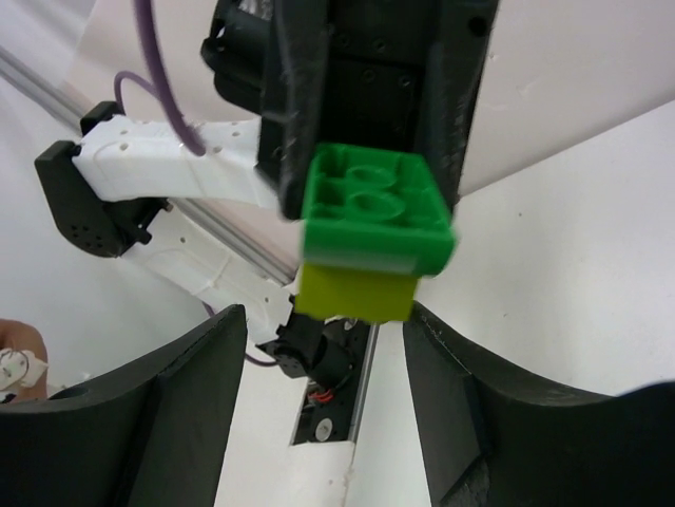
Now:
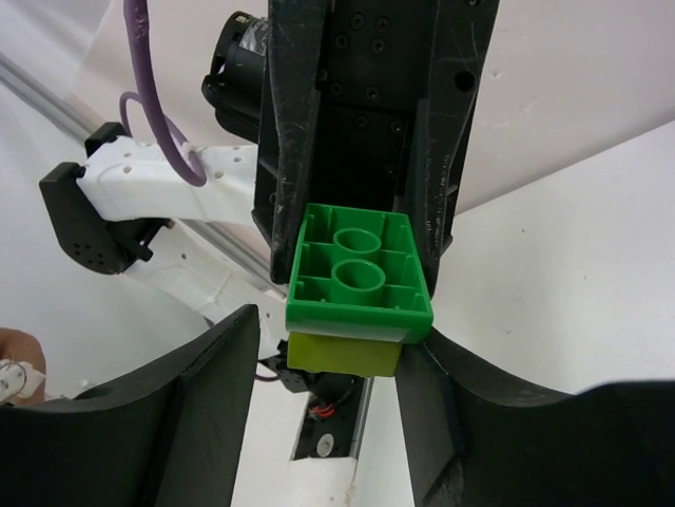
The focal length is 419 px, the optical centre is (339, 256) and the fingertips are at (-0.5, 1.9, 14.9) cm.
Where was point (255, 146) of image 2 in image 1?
[255, 118]
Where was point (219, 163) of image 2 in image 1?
[218, 137]
